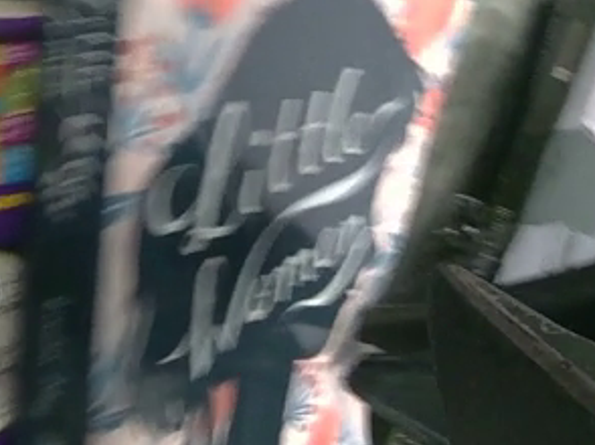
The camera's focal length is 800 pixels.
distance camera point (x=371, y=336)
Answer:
9.8in.
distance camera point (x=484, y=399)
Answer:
4.7in.
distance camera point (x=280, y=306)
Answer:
7.9in.
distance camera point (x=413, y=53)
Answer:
8.4in.
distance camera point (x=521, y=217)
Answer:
11.4in.
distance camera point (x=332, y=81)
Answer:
7.4in.
